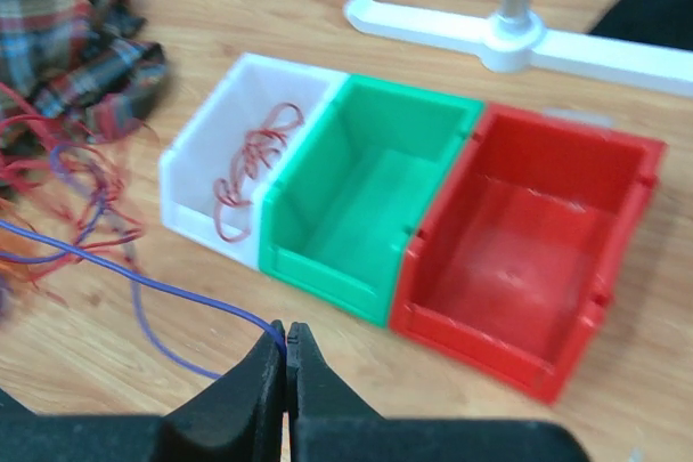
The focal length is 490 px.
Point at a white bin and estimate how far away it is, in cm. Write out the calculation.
Pixel: (266, 80)
Edges: (195, 241), (280, 60)
Size in the image = sqrt((280 - 195)^2 + (241 - 60)^2) = 200 px
True size ≈ 18.6 cm
Distance = focal length * true size / size in the image = 490 * 18.6 / 200 = 45.6 cm
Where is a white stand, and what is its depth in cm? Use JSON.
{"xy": [511, 39], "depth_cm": 45.4}
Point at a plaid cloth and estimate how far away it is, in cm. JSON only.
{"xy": [54, 46], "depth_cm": 55.6}
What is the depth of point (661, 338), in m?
0.330
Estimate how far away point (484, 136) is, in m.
0.358
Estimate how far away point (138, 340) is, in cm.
45.1
